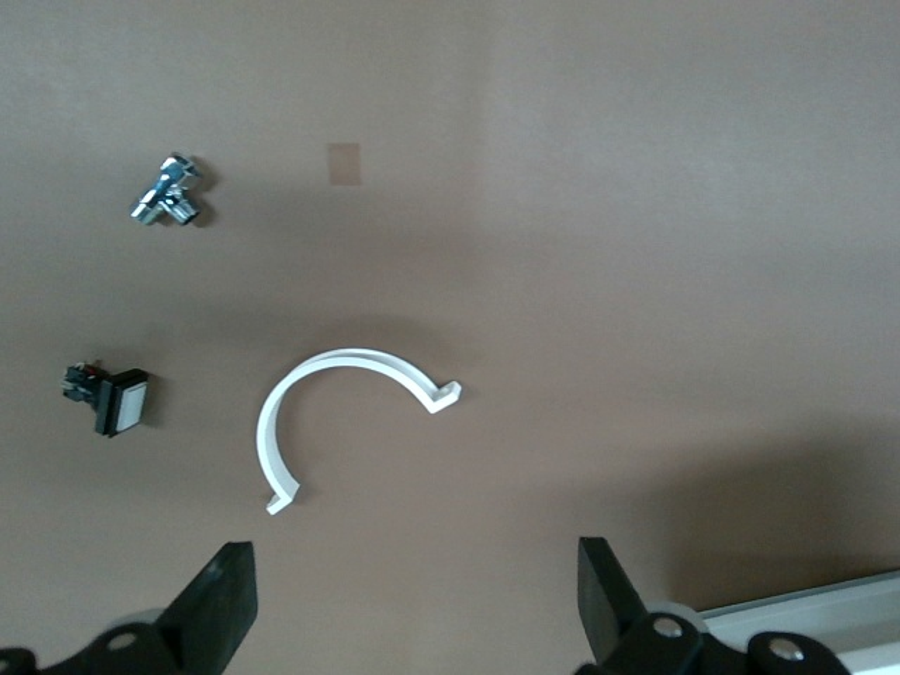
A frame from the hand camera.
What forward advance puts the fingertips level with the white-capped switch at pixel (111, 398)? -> 26.1 cm along the approach axis.
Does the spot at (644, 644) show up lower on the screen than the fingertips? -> Yes.
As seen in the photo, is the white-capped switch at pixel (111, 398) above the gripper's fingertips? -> Yes.
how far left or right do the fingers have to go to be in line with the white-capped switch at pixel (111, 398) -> About 26.0 cm to the left.
